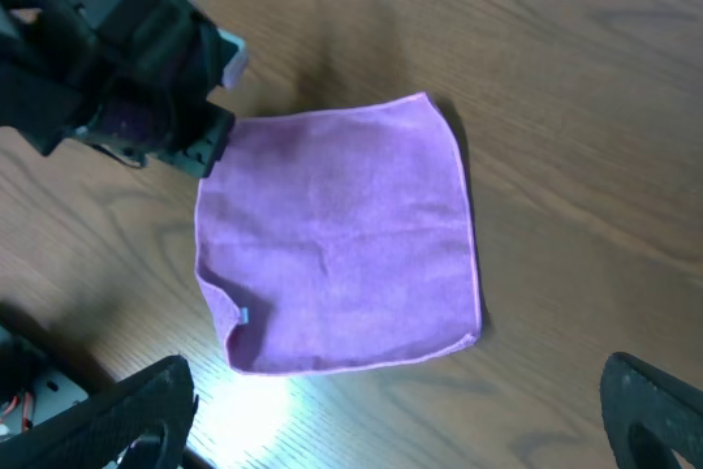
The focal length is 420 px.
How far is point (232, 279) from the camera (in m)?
0.457
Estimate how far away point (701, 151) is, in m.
0.427
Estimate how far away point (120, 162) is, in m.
0.509
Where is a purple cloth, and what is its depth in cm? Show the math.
Pixel: (335, 262)
Edge pixels: (196, 260), (471, 220)
Size in pixels = √((471 - 196)² + (260 - 220)²) = 278 px
True size ≈ 30.3 cm
Distance = focal length · true size / size in pixels = 420 · 30.3 / 278 = 45.8 cm
